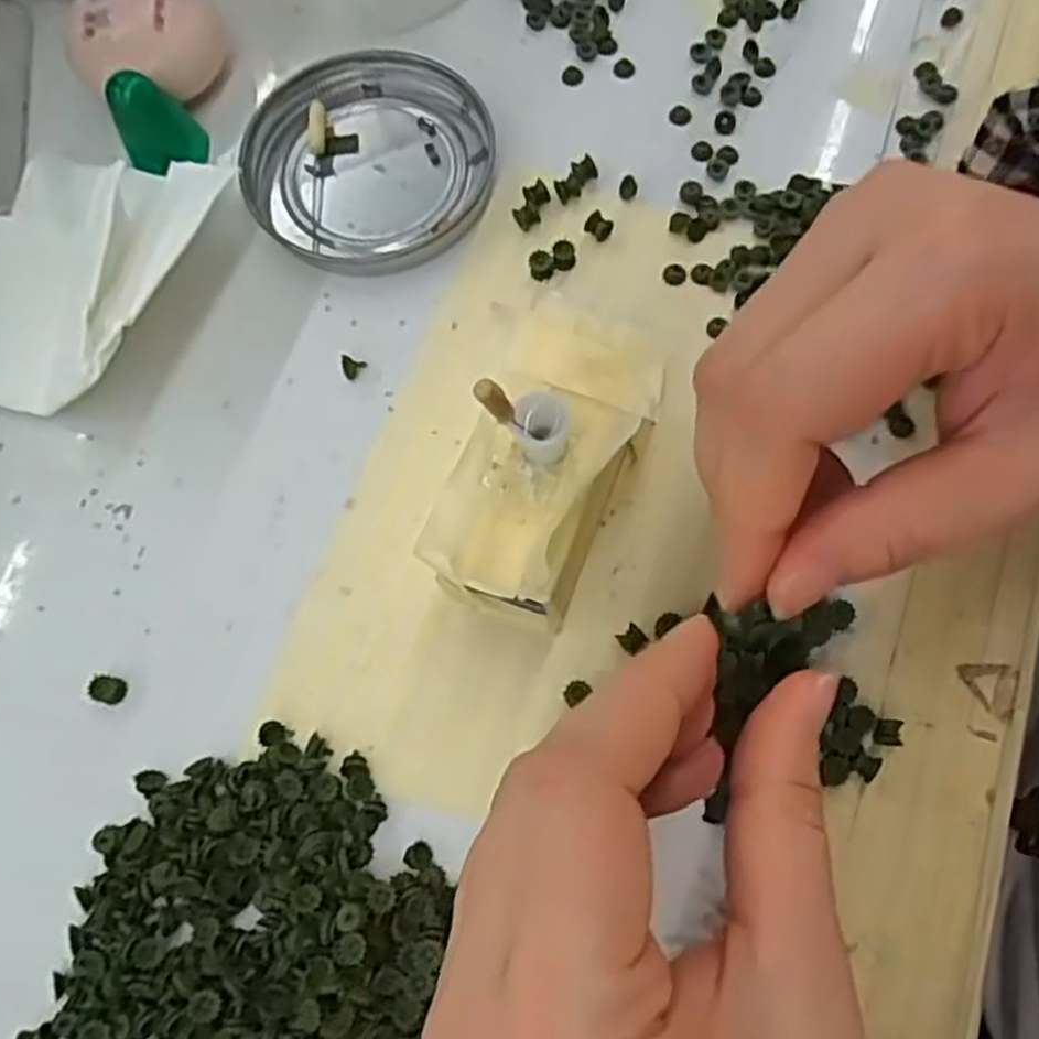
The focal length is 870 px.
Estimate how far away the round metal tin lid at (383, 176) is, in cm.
27.9
